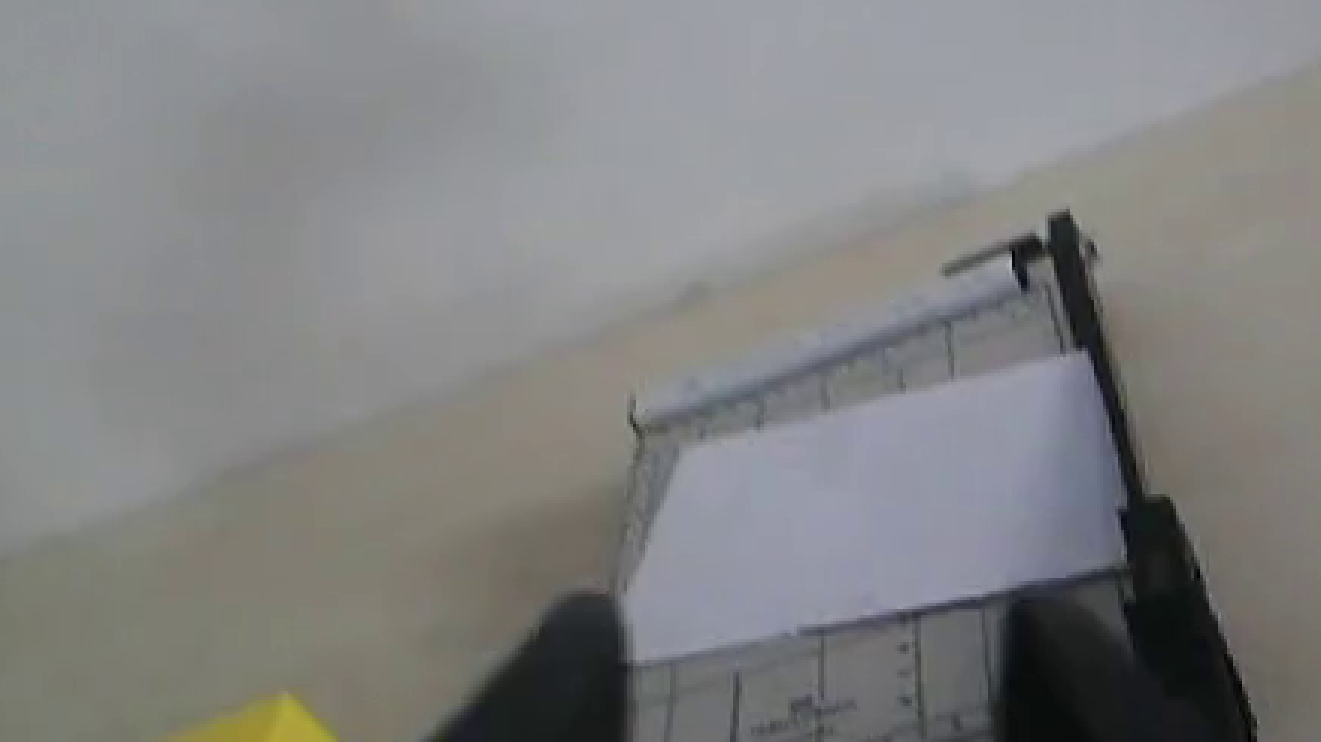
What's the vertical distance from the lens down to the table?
330 mm
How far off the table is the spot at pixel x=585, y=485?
0 mm
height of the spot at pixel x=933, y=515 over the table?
40 mm
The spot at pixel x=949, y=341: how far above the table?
38 mm
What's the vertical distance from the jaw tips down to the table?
250 mm
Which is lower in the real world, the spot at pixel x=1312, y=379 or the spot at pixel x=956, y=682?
The spot at pixel x=1312, y=379
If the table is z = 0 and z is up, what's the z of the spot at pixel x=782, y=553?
40 mm
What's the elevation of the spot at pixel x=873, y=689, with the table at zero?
39 mm
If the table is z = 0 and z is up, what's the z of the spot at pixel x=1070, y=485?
38 mm
